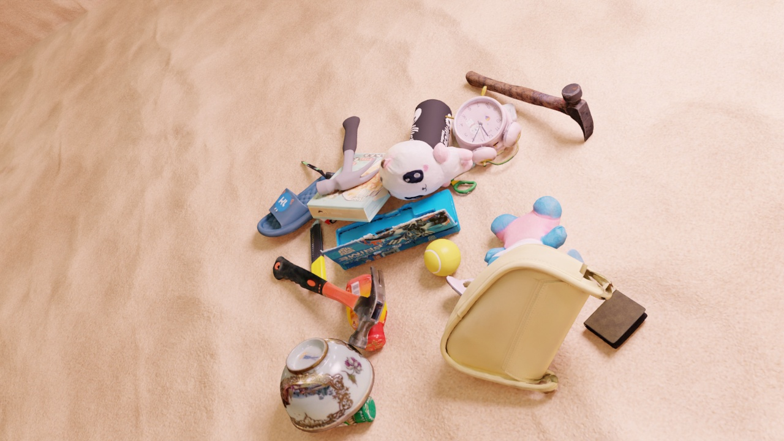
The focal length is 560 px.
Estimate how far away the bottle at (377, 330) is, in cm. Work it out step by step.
Edge pixels: (362, 274), (371, 352)
Real span ≈ 13.9 cm
Apparent span = √((371 − 362)² + (352 − 274)²) = 79 px
Distance from the camera = focal length × real span / apparent span = 560 × 13.9 / 79 = 98.5 cm
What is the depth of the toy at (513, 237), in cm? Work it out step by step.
Edge pixels: (446, 277), (560, 221)
Real span ≈ 20.8 cm
Apparent span = √((560 − 446)² + (277 − 221)²) = 127 px
Distance from the camera = focal length × real span / apparent span = 560 × 20.8 / 127 = 91.7 cm
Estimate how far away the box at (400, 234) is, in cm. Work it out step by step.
Edge pixels: (325, 256), (456, 209)
Real span ≈ 25.8 cm
Apparent span = √((456 − 325)² + (256 − 209)²) = 139 px
Distance from the camera = focal length × real span / apparent span = 560 × 25.8 / 139 = 103.9 cm
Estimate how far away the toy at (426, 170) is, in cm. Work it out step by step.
Edge pixels: (381, 182), (472, 151)
Real span ≈ 18.1 cm
Apparent span = √((472 − 381)² + (182 − 151)²) = 96 px
Distance from the camera = focal length × real span / apparent span = 560 × 18.1 / 96 = 105.6 cm
